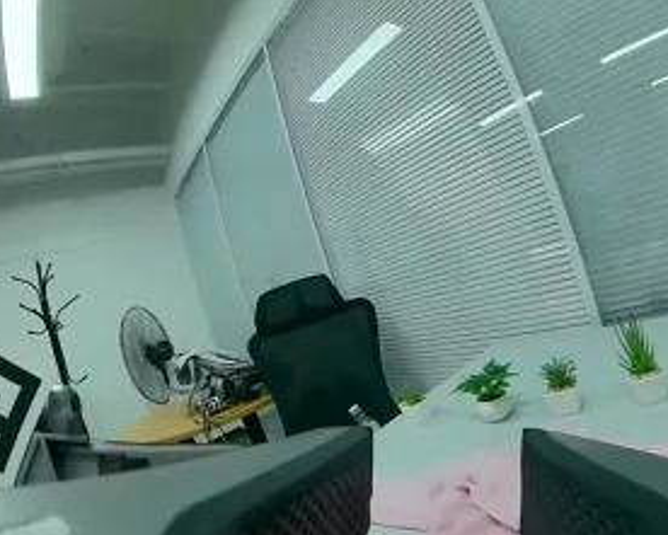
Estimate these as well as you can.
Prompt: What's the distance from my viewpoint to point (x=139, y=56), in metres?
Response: 2.90 metres

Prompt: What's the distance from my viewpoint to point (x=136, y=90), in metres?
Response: 3.00 metres

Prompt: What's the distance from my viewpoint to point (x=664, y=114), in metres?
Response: 0.56 metres

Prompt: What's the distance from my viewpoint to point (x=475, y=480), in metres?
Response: 0.40 metres

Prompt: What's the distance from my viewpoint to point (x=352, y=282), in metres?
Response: 1.62 metres

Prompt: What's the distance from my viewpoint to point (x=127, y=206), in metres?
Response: 3.43 metres

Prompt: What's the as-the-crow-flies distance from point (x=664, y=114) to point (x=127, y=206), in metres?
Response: 3.94 metres

